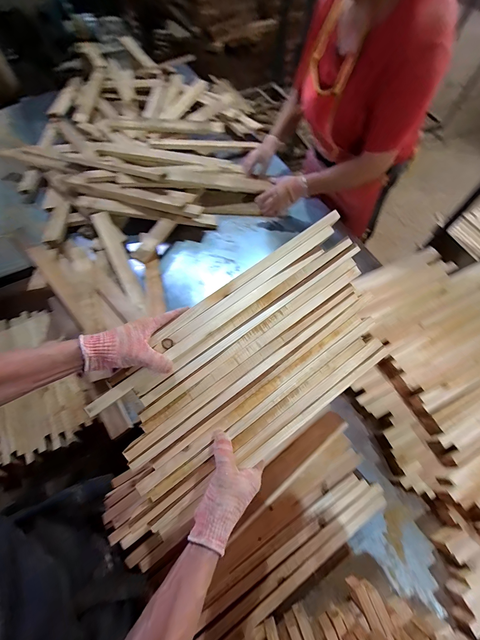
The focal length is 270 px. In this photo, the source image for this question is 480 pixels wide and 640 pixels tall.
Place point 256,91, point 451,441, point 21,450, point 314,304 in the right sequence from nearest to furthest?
point 314,304 → point 451,441 → point 21,450 → point 256,91

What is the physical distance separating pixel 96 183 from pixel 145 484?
0.996m

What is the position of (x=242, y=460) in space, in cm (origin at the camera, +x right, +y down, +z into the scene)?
(0.3, 23.2, 43.8)

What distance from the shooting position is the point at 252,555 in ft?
1.768

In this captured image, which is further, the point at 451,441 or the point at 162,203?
the point at 162,203

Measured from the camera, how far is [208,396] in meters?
0.451

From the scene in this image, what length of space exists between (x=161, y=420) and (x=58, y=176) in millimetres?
1081

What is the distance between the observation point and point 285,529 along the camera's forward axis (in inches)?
22.09

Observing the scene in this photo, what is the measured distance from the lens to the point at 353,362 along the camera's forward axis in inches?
19.31

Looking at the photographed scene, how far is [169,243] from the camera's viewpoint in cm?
95.4

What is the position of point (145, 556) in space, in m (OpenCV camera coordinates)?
(-0.181, 0.452, 0.507)

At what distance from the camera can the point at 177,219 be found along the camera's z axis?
947mm

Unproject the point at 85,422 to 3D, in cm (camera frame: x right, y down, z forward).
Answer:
(-46.0, 30.5, 79.2)

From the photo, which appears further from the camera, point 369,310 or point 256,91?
point 256,91

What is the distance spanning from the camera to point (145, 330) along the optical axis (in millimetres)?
437

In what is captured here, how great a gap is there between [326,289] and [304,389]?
19.3 cm

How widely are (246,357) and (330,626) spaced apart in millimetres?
497

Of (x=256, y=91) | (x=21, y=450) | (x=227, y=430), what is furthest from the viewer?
(x=256, y=91)

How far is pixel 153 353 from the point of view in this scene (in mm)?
424

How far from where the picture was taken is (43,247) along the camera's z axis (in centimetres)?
89.1

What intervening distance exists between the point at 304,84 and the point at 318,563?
4.228ft

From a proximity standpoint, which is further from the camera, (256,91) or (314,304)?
(256,91)

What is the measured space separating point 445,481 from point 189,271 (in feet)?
2.861
